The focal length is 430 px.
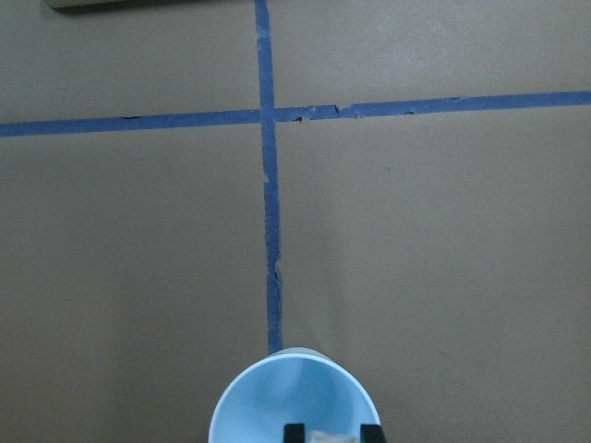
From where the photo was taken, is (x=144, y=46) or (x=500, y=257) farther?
(x=144, y=46)

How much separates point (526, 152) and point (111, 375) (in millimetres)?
311

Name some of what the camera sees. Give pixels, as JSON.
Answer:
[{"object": "small clear ice cube", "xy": [332, 438]}]

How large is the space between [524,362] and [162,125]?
0.28 metres

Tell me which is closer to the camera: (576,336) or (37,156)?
(576,336)

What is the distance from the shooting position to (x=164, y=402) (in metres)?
0.27

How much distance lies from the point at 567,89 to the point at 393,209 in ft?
0.48

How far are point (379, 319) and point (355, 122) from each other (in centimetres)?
13.3

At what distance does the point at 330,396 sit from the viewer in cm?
26.0

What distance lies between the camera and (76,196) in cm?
29.2

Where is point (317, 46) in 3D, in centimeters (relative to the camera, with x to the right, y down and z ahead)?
(1.4, -12.2, 30.0)

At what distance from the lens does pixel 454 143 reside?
28.9 centimetres

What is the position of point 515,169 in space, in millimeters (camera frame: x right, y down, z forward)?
(146, -34, 285)

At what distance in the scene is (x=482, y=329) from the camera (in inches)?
10.75

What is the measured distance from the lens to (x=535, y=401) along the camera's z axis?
0.874 feet

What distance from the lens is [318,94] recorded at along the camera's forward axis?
29.6 centimetres

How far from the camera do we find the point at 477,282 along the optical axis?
0.28 meters
